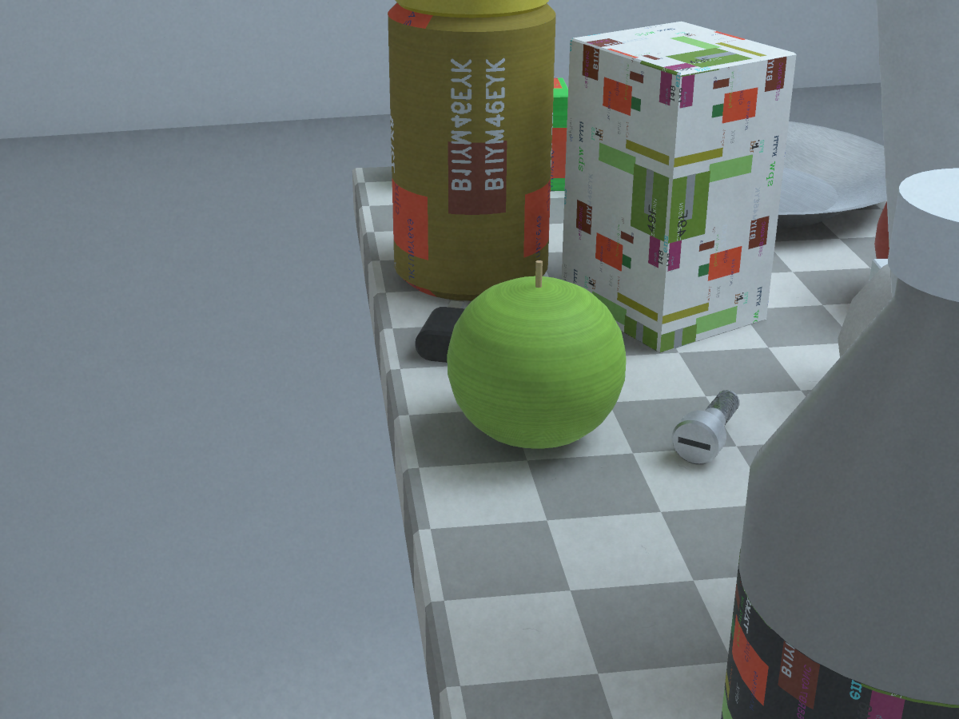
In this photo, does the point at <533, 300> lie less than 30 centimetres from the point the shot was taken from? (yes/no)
No.
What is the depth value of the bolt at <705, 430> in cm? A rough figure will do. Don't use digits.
Fifty centimetres.
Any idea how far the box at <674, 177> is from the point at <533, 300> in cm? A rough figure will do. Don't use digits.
Eleven centimetres.
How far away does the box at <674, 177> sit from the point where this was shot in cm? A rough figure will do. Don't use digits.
Fifty-six centimetres.
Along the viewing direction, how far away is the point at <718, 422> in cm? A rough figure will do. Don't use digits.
Fifty centimetres.
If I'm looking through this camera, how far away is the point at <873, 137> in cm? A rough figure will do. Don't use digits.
Three hundred twenty-nine centimetres.
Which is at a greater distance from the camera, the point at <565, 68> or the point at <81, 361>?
The point at <565, 68>.
